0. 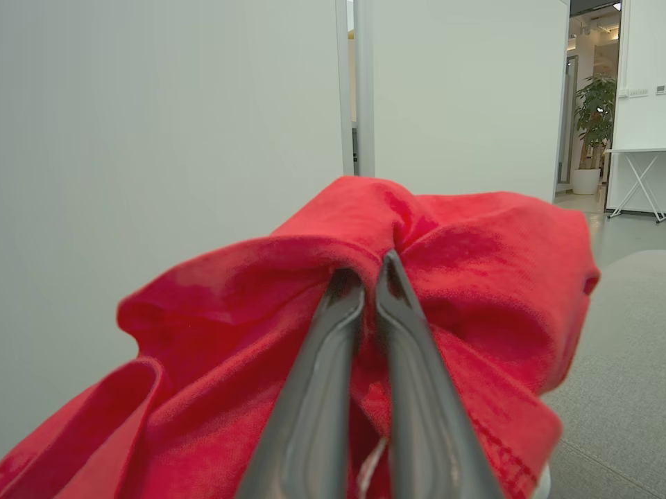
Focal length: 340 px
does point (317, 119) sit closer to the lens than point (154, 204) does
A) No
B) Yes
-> A
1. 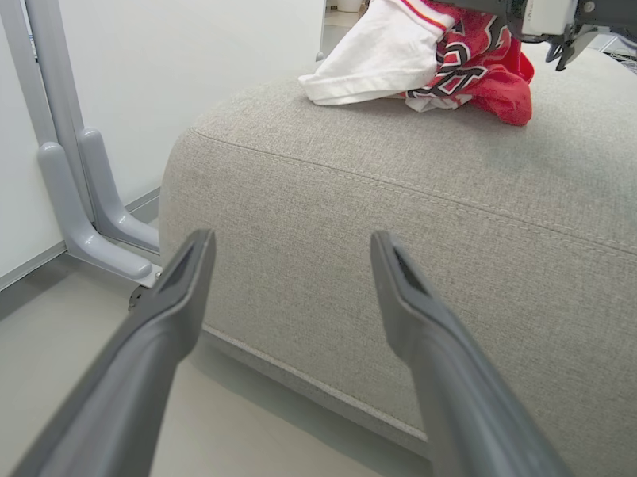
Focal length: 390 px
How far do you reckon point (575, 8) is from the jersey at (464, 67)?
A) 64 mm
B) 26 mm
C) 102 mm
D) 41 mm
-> C
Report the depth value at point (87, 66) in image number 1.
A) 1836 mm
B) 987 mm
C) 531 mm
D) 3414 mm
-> C
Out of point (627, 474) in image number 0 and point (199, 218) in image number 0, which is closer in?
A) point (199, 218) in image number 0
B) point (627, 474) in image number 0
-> B
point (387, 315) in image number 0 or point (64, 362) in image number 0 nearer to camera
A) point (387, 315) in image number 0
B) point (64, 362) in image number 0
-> A
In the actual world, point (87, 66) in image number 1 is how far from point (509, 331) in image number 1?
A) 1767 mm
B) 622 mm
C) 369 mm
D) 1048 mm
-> B
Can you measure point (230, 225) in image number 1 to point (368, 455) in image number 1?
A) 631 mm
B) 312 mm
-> B
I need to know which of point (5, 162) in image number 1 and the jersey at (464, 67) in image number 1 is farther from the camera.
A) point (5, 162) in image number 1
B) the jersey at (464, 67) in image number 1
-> A
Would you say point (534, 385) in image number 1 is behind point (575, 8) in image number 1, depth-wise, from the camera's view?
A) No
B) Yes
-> B
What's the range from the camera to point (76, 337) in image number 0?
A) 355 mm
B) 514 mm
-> B
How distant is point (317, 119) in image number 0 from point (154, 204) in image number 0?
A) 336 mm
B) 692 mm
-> A
